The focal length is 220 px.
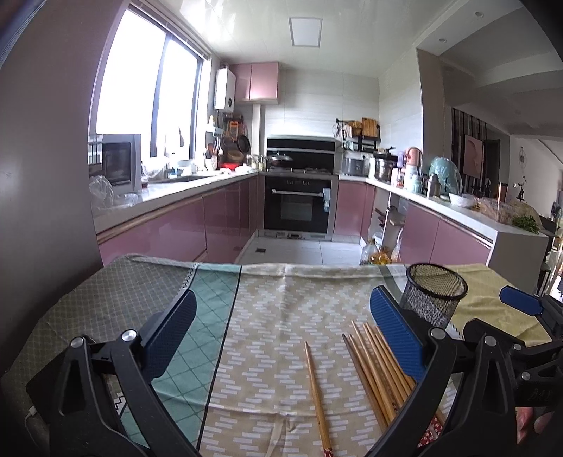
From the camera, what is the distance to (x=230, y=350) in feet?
0.74

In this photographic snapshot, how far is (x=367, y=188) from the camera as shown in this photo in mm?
2290

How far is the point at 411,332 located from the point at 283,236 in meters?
2.52

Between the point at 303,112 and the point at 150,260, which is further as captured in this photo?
the point at 303,112

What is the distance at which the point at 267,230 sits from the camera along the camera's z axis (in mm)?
2595

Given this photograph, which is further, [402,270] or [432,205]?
[432,205]

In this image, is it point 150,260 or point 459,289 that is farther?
point 150,260

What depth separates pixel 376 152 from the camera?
2010mm

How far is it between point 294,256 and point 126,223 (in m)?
1.74

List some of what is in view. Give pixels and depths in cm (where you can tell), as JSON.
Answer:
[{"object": "mesh cup", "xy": [435, 294]}, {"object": "oven", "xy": [297, 207], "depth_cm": 248.3}]

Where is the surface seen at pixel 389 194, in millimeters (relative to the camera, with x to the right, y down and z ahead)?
(908, -284, 1677)

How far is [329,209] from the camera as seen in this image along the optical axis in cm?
243.4

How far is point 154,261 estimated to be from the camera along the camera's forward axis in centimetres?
38.3

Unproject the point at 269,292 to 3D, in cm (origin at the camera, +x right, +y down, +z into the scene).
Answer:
(-2.2, 10.5, 34.4)

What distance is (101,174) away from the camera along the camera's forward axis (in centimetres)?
54.6

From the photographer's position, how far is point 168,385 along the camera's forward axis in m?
0.16

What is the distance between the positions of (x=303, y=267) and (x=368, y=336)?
7.35 inches

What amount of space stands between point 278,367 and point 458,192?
1.83 m
